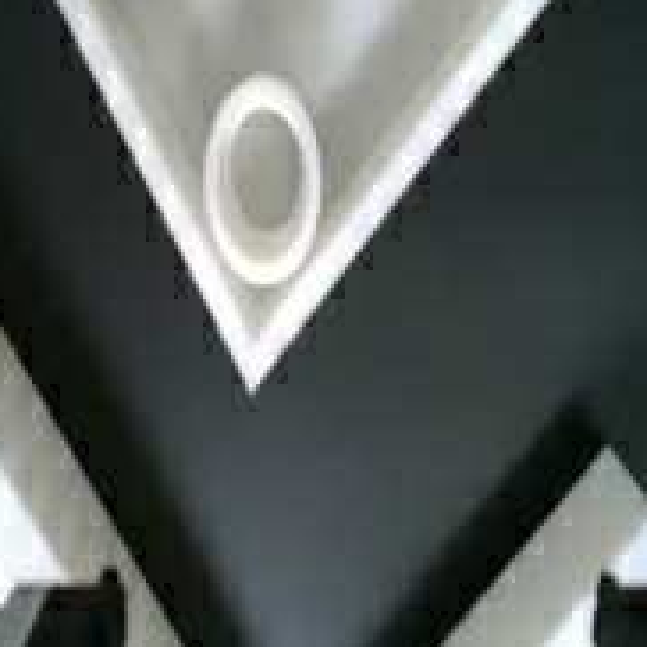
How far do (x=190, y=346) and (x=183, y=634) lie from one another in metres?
0.062

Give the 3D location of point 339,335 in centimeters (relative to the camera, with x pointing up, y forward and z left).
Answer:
(-0.2, 19.2, -0.5)

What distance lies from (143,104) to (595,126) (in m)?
0.141

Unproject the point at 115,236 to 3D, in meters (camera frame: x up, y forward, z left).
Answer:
(0.016, 0.181, 0.067)

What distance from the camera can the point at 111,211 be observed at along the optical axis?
0.591 ft

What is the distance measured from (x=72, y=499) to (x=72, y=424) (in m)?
0.015

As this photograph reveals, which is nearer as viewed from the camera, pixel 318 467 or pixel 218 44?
pixel 218 44

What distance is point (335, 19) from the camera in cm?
17.2

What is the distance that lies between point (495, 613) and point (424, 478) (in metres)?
0.036

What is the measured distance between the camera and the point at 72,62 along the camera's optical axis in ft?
0.564

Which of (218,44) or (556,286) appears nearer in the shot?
(218,44)

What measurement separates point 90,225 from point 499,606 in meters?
0.157

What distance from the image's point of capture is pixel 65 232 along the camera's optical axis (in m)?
0.180

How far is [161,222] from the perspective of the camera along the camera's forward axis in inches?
7.15

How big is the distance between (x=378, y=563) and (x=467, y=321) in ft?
0.196

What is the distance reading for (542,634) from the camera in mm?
185

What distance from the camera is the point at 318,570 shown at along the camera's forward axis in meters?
0.206

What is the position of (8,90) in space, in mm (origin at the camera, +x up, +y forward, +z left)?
(40, 172, 96)

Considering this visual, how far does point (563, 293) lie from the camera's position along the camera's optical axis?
193mm

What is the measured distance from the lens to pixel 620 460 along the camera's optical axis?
20.4 cm
